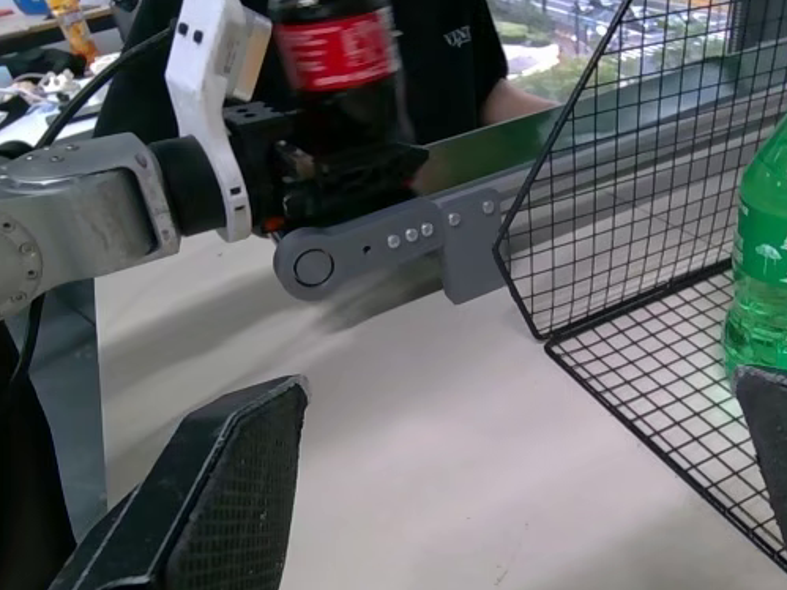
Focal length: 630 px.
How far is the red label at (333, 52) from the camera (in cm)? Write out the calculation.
Real size ~ 5.4 cm
Edges: (284, 60), (393, 44)
Size in the image = sqrt((393 - 284)**2 + (60 - 44)**2) = 110 px
Distance = focal length * real size / size in the image = 630 * 5.4 / 110 = 30.9 cm
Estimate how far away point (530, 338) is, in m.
0.355
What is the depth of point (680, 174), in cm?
44.7
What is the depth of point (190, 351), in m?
0.386
